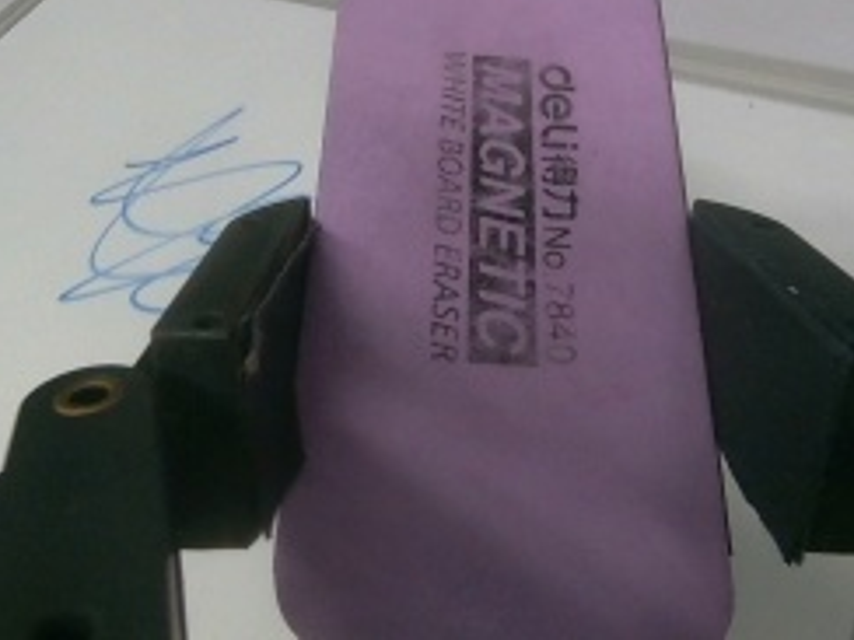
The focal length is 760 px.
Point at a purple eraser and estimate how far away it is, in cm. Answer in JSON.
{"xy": [502, 508], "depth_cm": 7.6}
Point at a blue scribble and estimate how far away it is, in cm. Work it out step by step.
Position in the image: (190, 190)
Edge pixels: (80, 299), (236, 148)
Size in the image = √((236 − 80)² + (299 − 148)²) = 217 px
Physical size ≈ 7.8 cm
Distance from the camera = focal length × physical size / size in the image = 760 × 7.8 / 217 = 27.3 cm
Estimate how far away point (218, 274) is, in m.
0.078
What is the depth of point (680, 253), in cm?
8.6
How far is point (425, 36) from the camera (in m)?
0.095
